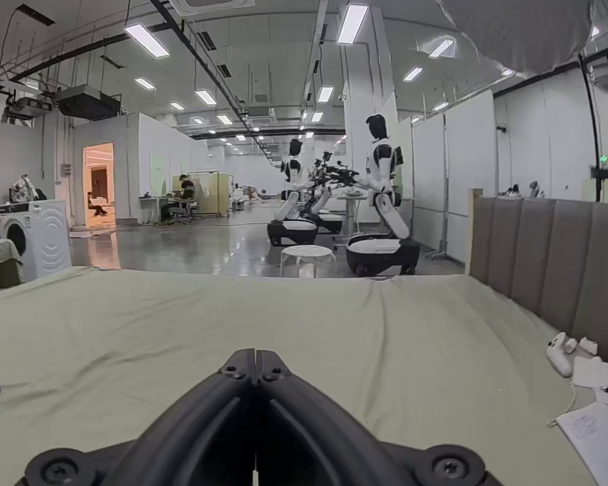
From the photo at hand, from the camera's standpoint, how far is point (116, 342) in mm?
547

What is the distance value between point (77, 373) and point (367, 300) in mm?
840

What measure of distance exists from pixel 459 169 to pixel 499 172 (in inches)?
28.10

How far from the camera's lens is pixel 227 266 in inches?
126.29

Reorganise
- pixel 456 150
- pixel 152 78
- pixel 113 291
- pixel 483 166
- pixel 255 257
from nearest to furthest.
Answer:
1. pixel 113 291
2. pixel 483 166
3. pixel 456 150
4. pixel 255 257
5. pixel 152 78

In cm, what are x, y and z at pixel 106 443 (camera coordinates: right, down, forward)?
(-26.4, 29.6, 27.0)

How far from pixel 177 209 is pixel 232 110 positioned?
3698 mm

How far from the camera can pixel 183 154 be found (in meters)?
8.29

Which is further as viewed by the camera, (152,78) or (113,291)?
(152,78)

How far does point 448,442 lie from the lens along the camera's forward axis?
329 mm

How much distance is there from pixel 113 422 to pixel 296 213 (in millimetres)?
4676

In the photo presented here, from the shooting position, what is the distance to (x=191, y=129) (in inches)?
315.42

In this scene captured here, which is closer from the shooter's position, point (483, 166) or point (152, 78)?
point (483, 166)

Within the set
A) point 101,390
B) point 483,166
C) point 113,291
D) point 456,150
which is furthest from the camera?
point 456,150

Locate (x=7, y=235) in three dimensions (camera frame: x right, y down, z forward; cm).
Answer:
(-292.0, -5.4, 174.5)

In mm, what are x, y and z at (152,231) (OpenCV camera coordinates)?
(-3429, -262, 5819)

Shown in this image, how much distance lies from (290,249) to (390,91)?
18.757ft

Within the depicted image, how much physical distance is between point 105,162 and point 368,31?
7.92m

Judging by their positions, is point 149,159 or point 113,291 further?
point 149,159

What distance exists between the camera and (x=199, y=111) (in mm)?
7980

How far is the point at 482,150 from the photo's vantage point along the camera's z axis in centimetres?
245.9

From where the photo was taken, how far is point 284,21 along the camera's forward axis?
18.689 feet

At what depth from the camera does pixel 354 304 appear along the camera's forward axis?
89.2cm
